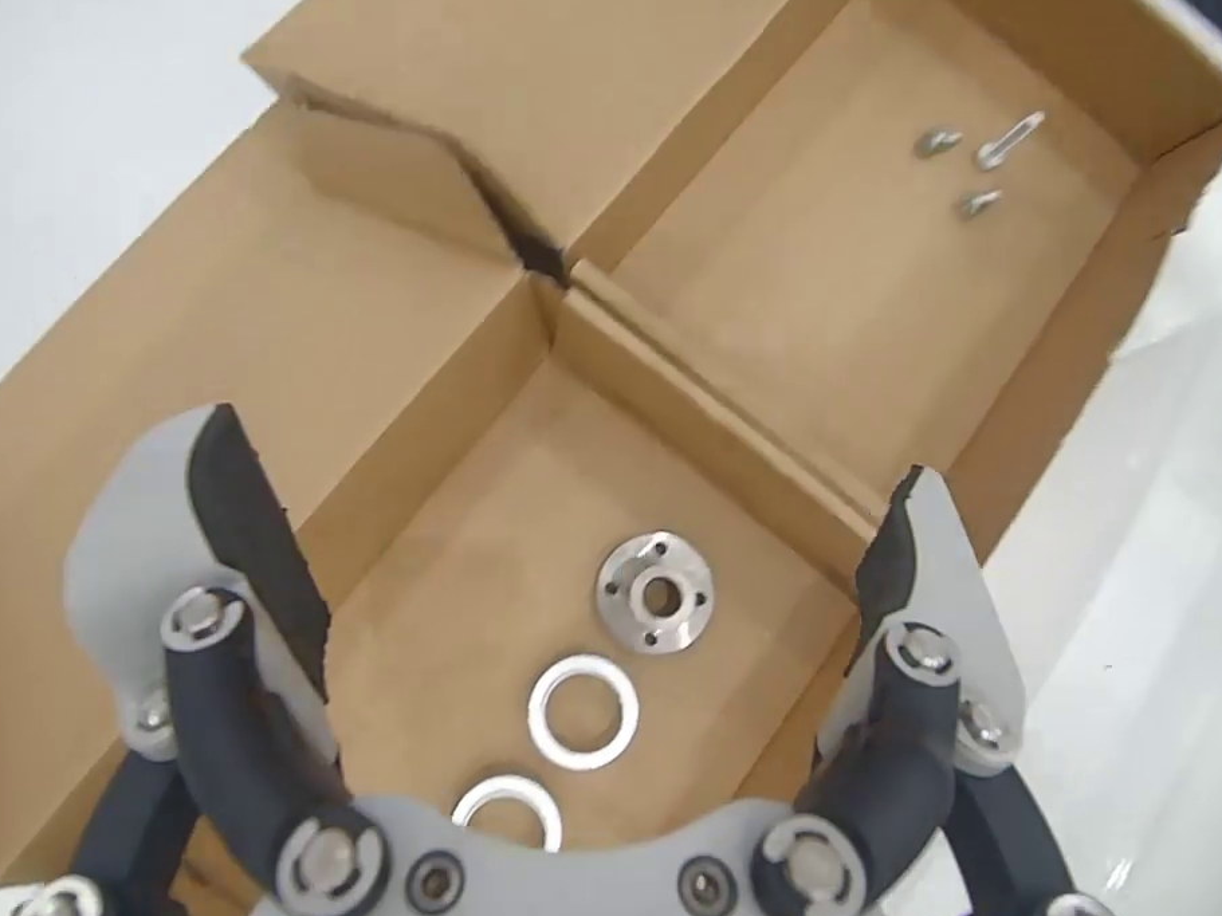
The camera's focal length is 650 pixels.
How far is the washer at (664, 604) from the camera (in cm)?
30.3
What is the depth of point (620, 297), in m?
0.260
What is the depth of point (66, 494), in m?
0.324
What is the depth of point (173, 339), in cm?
35.2
